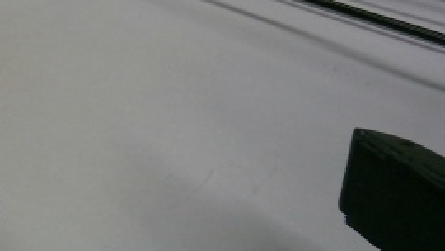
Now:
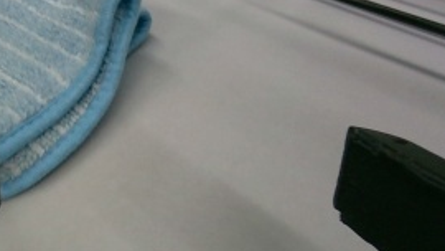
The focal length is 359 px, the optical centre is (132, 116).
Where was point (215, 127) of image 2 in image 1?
[88, 61]
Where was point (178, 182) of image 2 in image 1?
[53, 99]
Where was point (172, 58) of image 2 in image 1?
[68, 17]
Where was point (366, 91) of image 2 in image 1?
[202, 29]
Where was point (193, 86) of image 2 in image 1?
[79, 35]
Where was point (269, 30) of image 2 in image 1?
out of view
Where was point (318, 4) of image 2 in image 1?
out of view
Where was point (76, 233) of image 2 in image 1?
out of view
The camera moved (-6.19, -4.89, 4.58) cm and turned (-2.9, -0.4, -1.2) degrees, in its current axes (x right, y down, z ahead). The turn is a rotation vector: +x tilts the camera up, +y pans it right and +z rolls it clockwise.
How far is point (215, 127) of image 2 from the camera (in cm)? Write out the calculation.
In image 1: (88, 61)
Lens distortion: small
Corrected for the turn = (88, 61) rotated by (2.9, 0.4, 1.2) degrees = (92, 41)
Disparity in x = 92 − 215 = -123 px
Pixels from centre = 92 − 132 = -40 px
Depth = (focal length × move right − pixels from centre × move ahead) / disparity = (359 × (-6.19) − (-40) × 4.58) / (-123) = (-2222.21 − (-183.2)) / (-123) = -2039.01 / (-123) = 16.6 cm
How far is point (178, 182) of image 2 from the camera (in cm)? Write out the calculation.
In image 1: (53, 99)
Lens distortion: small
Corrected for the turn = (53, 99) rotated by (2.9, 0.4, 1.2) degrees = (56, 79)
Disparity in x = 56 − 178 = -122 px
Pixels from centre = 56 − 132 = -76 px
Depth = (focal length × move right − pixels from centre × move ahead) / disparity = (359 × (-6.19) − (-76) × 4.58) / (-122) = (-2222.21 − (-348.08)) / (-122) = -1874.13 / (-122) = 15.4 cm
